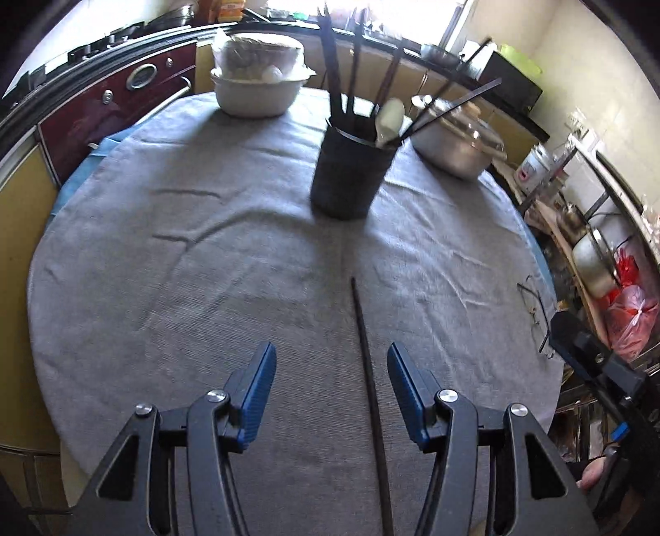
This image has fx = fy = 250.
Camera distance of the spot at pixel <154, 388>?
about 5.8 in
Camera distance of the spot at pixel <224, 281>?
about 8.2 in
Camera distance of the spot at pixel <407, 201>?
about 13.0 in
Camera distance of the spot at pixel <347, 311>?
about 8.8 in
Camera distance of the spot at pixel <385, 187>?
about 13.2 in
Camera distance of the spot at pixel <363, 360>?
about 8.0 in
